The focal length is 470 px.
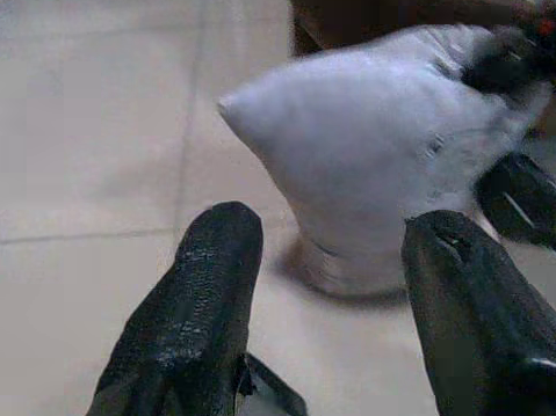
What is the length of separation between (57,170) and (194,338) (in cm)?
86.7

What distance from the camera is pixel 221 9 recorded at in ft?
3.540

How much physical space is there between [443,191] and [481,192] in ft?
0.145

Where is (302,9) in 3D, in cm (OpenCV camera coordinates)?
(3.3, -26.5, 62.2)

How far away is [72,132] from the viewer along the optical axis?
886mm

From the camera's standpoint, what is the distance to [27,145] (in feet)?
2.880

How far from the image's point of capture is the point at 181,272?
0.073 m

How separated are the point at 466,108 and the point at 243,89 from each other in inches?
7.03

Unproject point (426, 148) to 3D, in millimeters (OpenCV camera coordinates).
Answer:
(122, -48, 382)

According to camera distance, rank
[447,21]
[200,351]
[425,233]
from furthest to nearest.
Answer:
[447,21]
[425,233]
[200,351]

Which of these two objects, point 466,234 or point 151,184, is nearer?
point 466,234

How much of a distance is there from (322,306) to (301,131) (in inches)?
13.53

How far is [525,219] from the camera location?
0.395 metres

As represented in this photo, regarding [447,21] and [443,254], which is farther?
[447,21]

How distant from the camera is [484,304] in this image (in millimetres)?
67

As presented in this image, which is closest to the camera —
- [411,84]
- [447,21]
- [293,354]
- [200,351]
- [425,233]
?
[200,351]

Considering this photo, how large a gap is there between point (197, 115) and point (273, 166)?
0.520 meters

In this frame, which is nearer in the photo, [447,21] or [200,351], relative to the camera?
[200,351]

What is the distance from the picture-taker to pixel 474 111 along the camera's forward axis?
373 mm

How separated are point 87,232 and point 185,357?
75.8cm

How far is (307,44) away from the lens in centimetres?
70.4

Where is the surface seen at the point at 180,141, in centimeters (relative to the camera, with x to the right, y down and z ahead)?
(-17.4, -11.9, 85.6)

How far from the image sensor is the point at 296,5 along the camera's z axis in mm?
641
